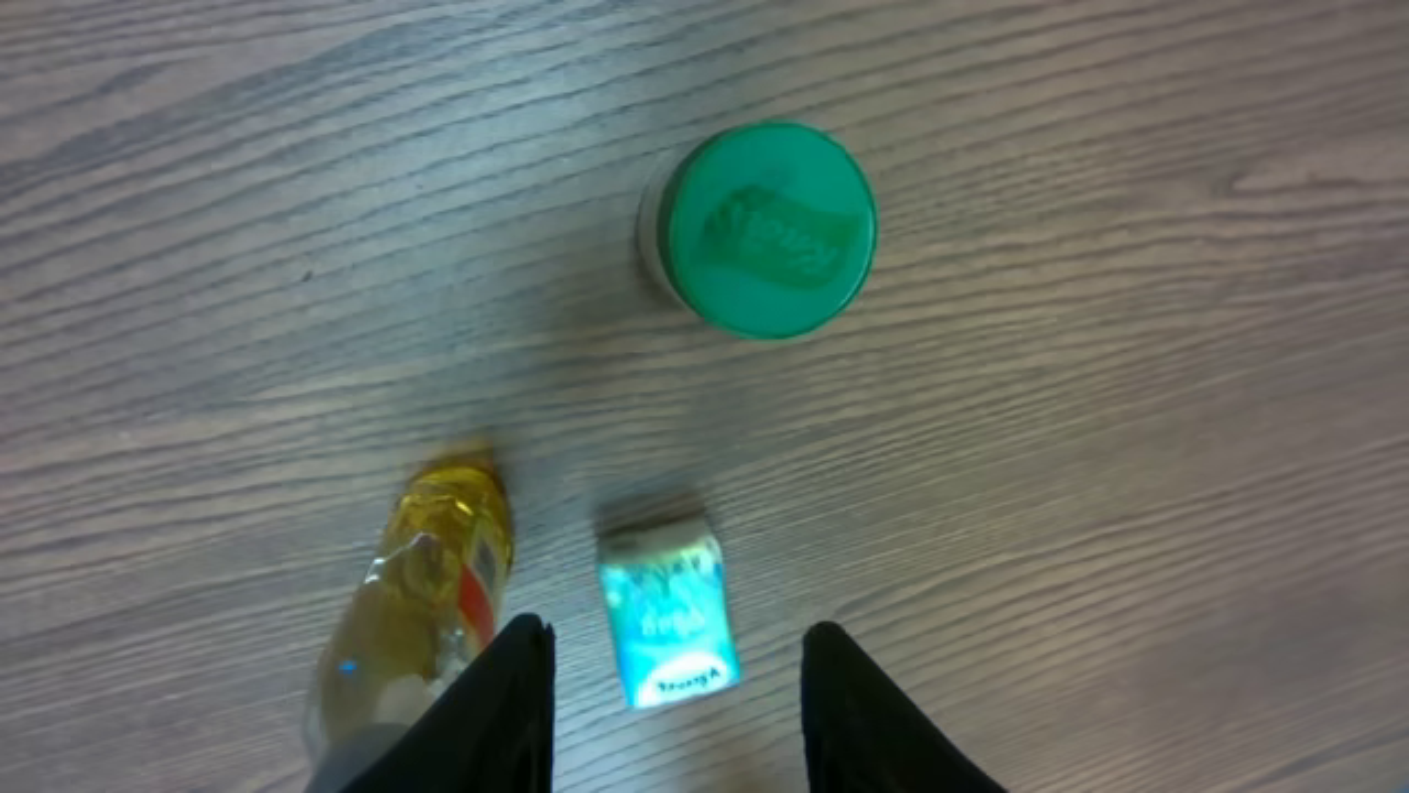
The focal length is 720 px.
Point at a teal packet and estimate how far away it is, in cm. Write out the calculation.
Position in the image: (657, 562)
Endpoints: (653, 528), (687, 697)
Apparent size = √((687 - 653)² + (697 - 528)²) = 172 px
Physical size ≈ 7.3 cm
Distance = focal length × physical size / apparent size = 720 × 7.3 / 172 = 30.6 cm
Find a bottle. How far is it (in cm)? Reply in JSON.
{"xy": [412, 631], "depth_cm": 19.5}
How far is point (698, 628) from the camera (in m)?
0.30
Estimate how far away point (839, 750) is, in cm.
7.5
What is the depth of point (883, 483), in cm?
34.1
